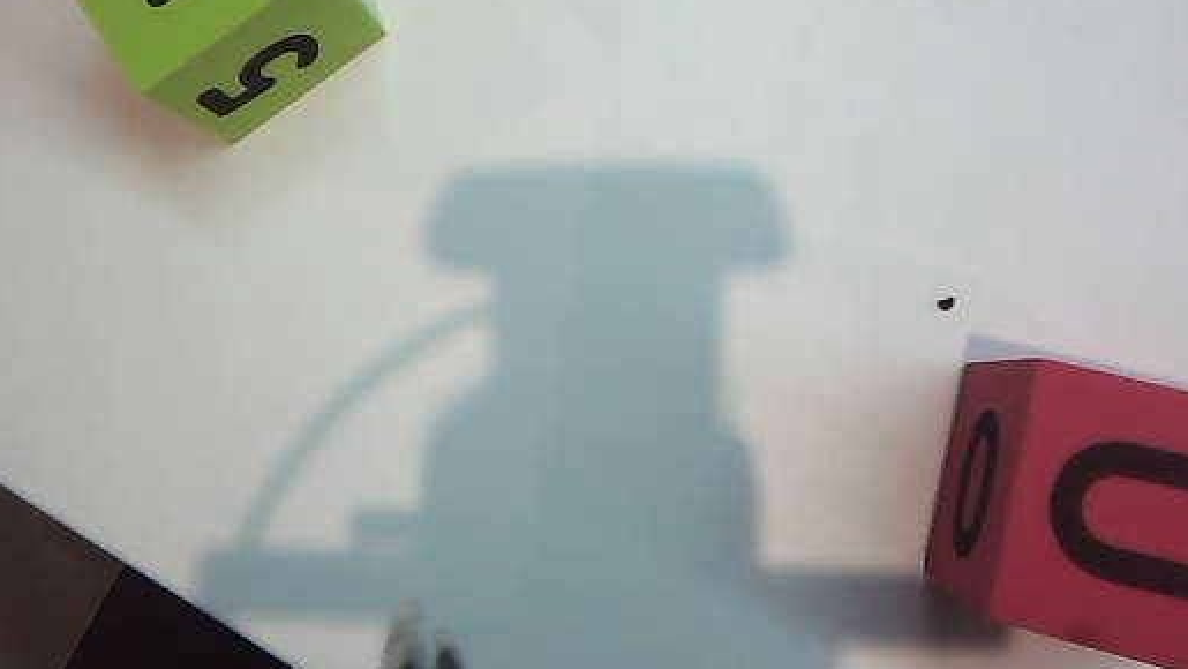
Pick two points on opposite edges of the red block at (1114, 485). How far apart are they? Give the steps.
Real span ≈ 5.0 cm
Opposite edges: (1076, 642), (1140, 380)
Span in the image = √((1140 − 1076)² + (642 − 380)²) = 270 px
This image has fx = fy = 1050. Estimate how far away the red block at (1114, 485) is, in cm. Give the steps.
Distance from the camera = focal length × real span / span in the image = 1050 × 5.0 / 270 = 19.4 cm
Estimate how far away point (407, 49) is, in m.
0.277
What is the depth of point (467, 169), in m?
0.270
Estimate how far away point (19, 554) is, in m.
1.066
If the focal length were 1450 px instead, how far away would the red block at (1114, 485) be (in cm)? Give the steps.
Distance from the camera = focal length × real span / span in the image = 1450 × 5.0 / 270 = 26.9 cm
